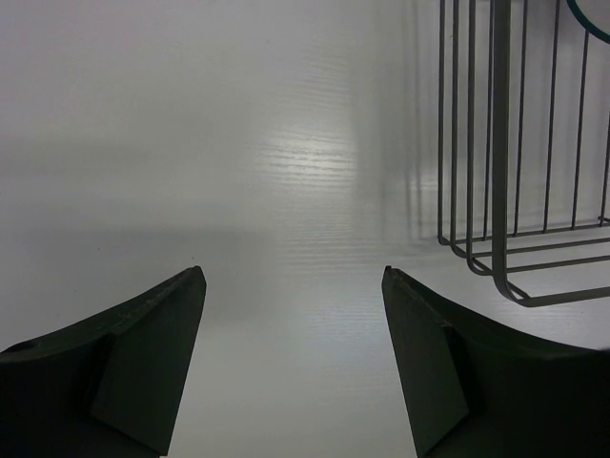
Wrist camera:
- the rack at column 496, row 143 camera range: 19.3cm
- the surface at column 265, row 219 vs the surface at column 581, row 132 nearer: The surface at column 265, row 219
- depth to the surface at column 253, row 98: 26.4cm
